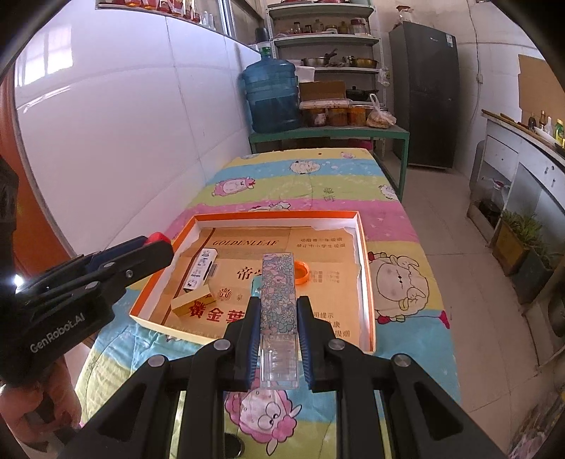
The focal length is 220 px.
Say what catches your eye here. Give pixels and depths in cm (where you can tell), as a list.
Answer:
- orange ring (304, 271)
- gold box (193, 304): 26.1 cm
- white printed box (200, 270): 30.0 cm
- floral insert (279, 297): 11.8 cm

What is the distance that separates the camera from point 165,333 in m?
0.235

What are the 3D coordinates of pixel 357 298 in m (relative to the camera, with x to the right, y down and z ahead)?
(0.093, 0.063, 0.246)

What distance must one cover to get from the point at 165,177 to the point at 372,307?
48.6 centimetres

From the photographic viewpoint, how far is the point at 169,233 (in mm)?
422

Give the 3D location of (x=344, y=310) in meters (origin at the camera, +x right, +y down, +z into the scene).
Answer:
(0.075, 0.075, 0.238)

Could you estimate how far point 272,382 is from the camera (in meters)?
0.094

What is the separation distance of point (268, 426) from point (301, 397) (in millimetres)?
44

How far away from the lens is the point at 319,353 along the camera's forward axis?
7.6 cm

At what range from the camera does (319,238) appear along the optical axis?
1.103 ft

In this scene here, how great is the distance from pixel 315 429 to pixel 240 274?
22.1 centimetres

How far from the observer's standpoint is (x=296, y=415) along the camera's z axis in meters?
0.159

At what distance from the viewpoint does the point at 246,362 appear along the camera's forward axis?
7.2 centimetres

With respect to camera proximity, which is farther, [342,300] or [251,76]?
[251,76]

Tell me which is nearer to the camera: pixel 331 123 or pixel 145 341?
pixel 145 341

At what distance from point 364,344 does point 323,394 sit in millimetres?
66

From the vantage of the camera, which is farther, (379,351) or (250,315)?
(379,351)

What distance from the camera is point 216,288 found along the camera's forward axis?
0.946 ft
